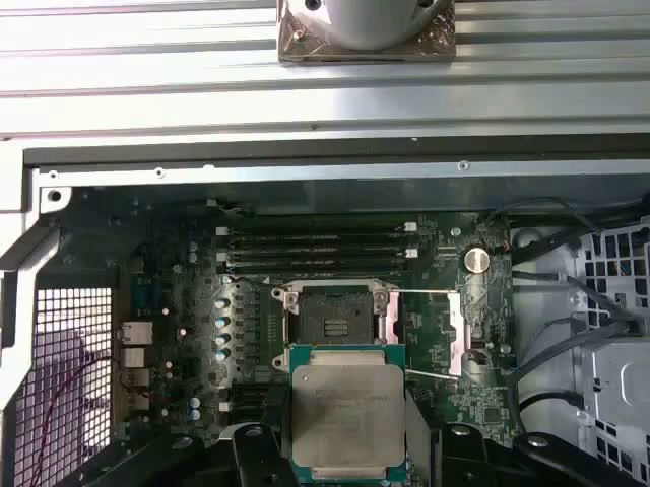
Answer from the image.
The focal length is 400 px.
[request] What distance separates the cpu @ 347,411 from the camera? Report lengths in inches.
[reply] 6.1
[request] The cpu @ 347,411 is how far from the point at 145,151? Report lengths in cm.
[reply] 14.4
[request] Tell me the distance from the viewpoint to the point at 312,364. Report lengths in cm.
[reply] 15.8
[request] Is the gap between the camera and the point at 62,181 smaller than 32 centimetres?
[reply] yes
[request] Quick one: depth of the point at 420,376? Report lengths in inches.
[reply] 12.6
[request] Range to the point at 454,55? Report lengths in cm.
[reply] 35.4
